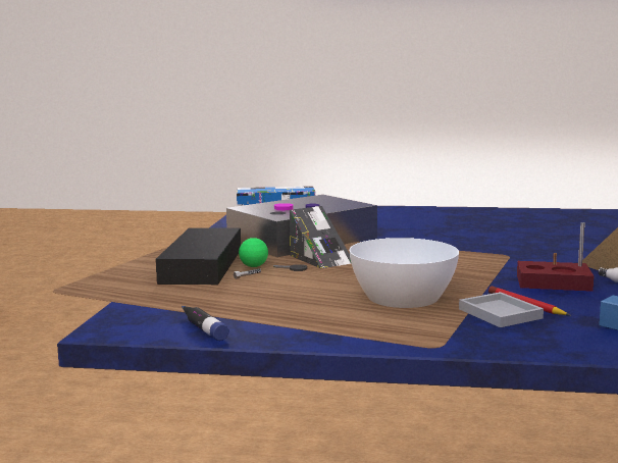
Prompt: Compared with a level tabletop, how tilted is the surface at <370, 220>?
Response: 90 degrees

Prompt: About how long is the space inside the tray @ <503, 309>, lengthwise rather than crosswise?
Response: 0.065 m

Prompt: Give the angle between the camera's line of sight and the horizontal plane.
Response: 12 degrees

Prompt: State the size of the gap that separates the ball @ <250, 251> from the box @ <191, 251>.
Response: 0.014 m

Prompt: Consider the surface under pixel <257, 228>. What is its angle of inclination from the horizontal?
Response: 90 degrees

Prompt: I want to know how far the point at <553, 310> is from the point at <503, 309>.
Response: 0.057 m

